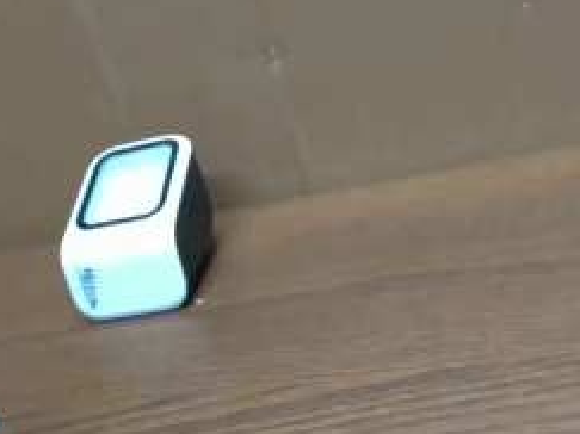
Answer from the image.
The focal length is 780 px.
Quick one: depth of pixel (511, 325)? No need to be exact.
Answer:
Pixel (511, 325) lies at roughly 17 inches from the camera.
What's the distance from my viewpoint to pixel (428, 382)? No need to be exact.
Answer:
The estimated depth of pixel (428, 382) from the camera is 16 inches.
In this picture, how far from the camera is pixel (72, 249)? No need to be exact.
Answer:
The z-distance from the camera to pixel (72, 249) is 21 inches.
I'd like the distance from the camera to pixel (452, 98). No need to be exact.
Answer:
The estimated depth of pixel (452, 98) from the camera is 24 inches.
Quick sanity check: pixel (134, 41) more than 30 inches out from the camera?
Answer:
no
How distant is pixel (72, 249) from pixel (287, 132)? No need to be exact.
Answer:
The Euclidean distance from pixel (287, 132) to pixel (72, 249) measures 8 inches.
